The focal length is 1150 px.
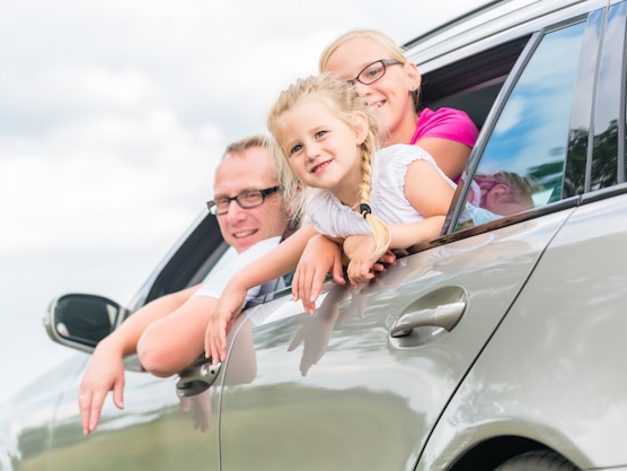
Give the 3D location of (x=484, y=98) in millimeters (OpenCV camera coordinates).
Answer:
(487, -389, 3290)

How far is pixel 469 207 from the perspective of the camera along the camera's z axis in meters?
2.60

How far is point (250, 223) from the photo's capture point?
380 cm

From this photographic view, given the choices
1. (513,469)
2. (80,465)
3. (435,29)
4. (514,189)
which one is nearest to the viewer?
(513,469)

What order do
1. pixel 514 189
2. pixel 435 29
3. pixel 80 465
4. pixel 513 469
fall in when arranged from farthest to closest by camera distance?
pixel 80 465 → pixel 435 29 → pixel 514 189 → pixel 513 469

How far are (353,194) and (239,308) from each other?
55 cm

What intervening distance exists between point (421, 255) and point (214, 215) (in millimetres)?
1626

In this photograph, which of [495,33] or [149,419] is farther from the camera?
[149,419]

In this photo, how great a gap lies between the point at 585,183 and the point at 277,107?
3.60 ft

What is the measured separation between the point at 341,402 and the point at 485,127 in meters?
0.72

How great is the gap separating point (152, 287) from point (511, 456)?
8.33 feet

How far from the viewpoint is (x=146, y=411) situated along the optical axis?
12.0 feet

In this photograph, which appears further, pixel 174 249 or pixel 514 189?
pixel 174 249

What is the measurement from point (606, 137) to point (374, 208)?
31.2 inches

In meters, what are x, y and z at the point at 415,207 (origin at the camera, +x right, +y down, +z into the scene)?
(0.25, -0.07, 2.85)

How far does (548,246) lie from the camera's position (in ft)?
7.13

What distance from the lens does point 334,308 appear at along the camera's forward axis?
9.14 feet

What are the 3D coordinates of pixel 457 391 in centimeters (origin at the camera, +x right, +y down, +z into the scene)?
(28, 30, 222)

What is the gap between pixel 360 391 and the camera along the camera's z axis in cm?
249

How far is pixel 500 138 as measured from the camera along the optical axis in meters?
2.60

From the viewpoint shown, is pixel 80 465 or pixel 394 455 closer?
pixel 394 455

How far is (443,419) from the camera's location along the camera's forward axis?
2.24 metres

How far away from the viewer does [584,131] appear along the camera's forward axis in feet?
7.65
